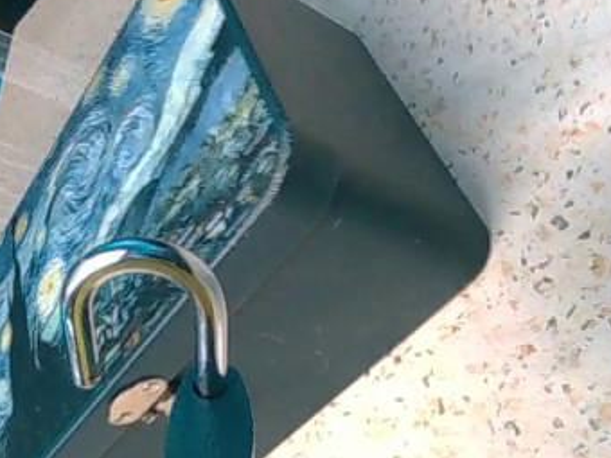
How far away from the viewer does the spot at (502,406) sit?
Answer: 18.1 cm
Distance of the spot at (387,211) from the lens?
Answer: 17.1 cm
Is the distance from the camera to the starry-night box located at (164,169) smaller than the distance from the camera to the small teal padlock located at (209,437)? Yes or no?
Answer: no
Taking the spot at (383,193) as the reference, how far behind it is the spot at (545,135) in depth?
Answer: 2.6 cm
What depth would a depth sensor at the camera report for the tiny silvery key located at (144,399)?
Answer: 18.7 cm
